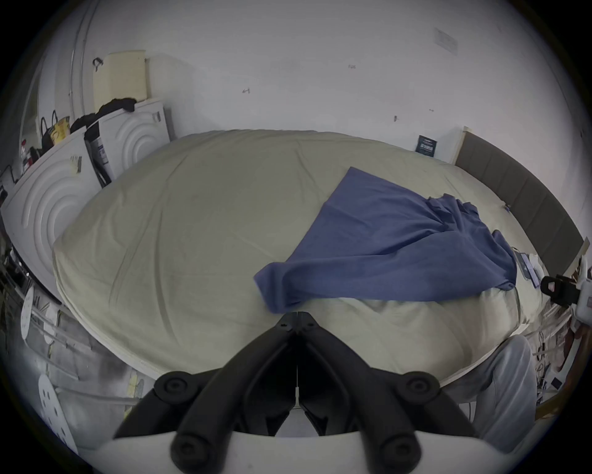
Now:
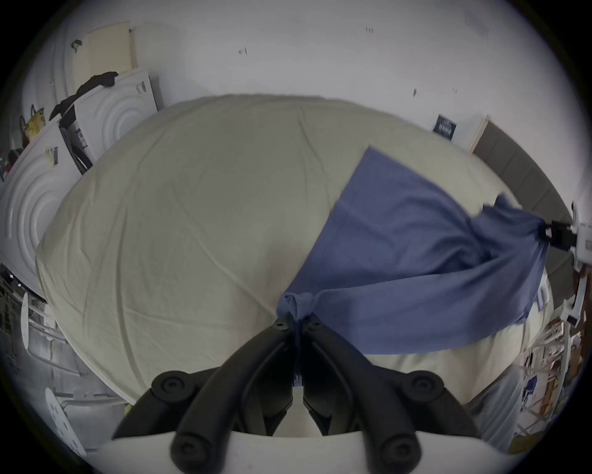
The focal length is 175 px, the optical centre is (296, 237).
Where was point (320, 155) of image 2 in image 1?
[312, 174]
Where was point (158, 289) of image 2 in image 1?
[194, 258]
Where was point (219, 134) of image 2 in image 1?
[233, 161]
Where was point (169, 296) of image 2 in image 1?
[204, 261]
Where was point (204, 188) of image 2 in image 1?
[228, 196]
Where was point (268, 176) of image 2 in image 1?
[275, 189]
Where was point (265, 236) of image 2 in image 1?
[275, 223]
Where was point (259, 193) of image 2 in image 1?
[270, 199]
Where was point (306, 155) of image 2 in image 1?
[302, 175]
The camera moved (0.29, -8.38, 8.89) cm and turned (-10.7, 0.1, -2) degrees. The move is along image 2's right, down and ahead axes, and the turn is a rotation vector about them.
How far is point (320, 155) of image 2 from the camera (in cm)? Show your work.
Match in image 1: (312, 174)
Lens distortion: too large to triangulate
Depth ≈ 32.8 cm
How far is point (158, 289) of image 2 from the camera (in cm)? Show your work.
Match in image 1: (194, 258)
Lens distortion: too large to triangulate
Depth ≈ 16.6 cm
